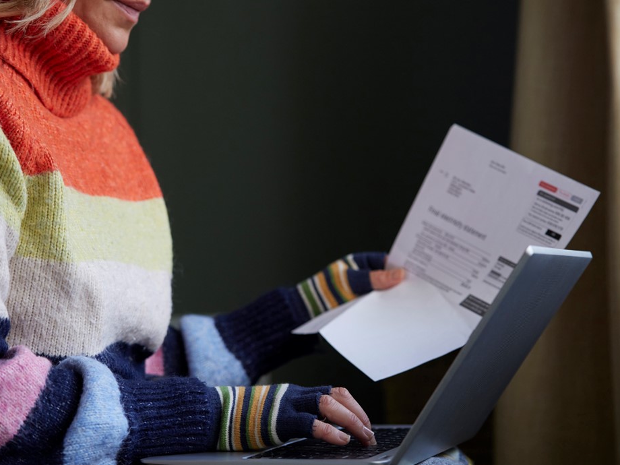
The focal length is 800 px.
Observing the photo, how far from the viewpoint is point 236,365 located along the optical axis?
1.22 m

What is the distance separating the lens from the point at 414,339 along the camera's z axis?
3.57ft

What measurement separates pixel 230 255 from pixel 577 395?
960 millimetres

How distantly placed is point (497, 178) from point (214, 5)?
1156mm

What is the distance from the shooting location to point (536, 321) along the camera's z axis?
898 mm

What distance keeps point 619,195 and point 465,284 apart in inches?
13.6

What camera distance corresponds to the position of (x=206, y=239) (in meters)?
2.08

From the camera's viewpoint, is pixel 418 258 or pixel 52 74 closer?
pixel 52 74

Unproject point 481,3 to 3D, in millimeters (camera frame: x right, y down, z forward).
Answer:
(407, -543, 1911)

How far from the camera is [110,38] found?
1052mm

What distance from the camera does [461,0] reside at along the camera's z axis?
1916mm

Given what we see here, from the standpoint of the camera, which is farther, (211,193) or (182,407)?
(211,193)

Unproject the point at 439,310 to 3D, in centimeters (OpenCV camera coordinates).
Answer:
(19, 11, 116)

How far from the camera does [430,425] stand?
2.53 feet

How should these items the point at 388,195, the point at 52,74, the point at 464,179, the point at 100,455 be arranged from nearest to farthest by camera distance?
the point at 100,455
the point at 52,74
the point at 464,179
the point at 388,195

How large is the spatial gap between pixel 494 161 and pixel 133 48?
1.23 m

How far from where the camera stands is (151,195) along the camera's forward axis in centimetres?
122

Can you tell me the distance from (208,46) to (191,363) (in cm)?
109

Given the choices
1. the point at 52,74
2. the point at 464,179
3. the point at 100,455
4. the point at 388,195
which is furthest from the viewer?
the point at 388,195

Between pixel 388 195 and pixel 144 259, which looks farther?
pixel 388 195

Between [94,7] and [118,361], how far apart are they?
1.49 ft

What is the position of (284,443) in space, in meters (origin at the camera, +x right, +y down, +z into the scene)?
(-0.03, 0.22, 0.83)

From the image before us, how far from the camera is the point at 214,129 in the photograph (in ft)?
6.78
